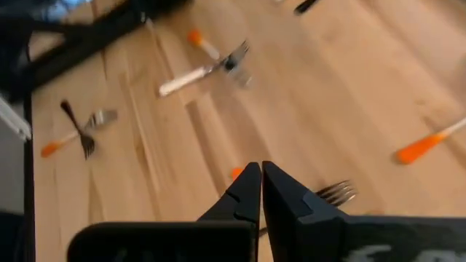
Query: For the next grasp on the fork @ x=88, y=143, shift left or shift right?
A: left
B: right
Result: A
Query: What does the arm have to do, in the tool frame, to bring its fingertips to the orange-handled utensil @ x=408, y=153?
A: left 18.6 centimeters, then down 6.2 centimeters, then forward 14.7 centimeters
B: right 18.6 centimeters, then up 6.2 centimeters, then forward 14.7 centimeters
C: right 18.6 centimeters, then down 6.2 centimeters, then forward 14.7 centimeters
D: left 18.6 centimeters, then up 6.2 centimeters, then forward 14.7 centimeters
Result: C
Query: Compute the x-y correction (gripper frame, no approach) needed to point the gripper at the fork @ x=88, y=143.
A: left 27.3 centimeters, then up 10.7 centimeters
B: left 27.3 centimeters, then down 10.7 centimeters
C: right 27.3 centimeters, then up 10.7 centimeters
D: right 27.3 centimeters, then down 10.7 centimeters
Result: B
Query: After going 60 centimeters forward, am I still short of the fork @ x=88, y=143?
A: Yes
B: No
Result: B
